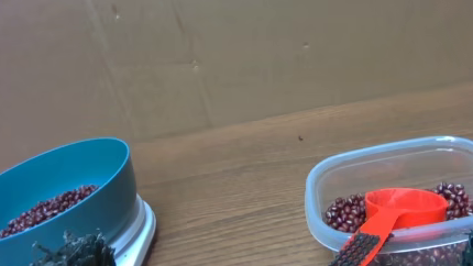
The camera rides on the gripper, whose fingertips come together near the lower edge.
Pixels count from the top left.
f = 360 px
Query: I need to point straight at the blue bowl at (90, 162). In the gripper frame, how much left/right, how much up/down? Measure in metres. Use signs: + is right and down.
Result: (-0.239, 0.146)
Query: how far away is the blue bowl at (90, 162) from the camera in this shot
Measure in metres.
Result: 0.422
